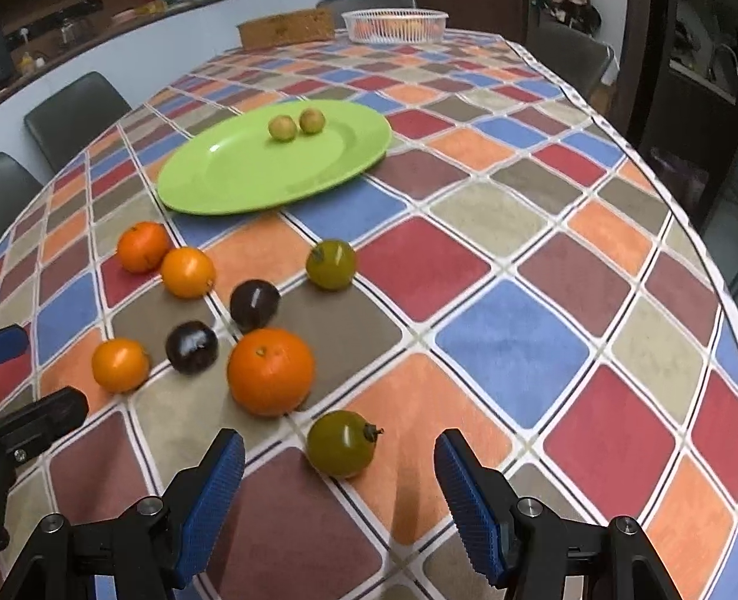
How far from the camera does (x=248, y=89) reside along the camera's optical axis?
509 mm

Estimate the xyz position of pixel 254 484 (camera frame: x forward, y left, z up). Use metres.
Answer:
(0.138, 0.049, -0.080)

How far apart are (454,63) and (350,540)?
2.298 feet

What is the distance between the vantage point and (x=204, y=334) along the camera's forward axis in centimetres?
16.9

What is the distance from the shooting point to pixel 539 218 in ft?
0.803

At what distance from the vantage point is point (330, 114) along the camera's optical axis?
1.139 ft

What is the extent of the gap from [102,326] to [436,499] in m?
0.234

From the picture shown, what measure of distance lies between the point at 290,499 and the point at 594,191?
1.086ft

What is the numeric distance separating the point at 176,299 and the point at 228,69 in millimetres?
739

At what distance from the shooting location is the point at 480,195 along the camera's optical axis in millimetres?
263

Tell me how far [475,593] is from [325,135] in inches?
14.42

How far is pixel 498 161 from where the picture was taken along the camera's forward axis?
0.298 metres

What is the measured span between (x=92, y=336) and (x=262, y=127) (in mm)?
277

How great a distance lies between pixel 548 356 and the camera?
0.566 ft

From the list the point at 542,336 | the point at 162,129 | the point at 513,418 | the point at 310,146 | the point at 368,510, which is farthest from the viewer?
the point at 162,129

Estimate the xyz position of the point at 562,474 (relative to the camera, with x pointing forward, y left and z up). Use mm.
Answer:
(133, -89, -75)

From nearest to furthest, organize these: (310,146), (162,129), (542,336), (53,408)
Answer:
1. (53,408)
2. (542,336)
3. (310,146)
4. (162,129)

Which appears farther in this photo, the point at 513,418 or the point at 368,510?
the point at 513,418

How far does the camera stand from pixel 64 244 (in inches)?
11.01

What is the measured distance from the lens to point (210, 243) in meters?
0.243

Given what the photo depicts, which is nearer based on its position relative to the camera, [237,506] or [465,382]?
[237,506]

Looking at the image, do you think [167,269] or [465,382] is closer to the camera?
[465,382]

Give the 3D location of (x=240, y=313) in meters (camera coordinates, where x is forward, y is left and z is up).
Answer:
(0.181, 0.066, -0.007)
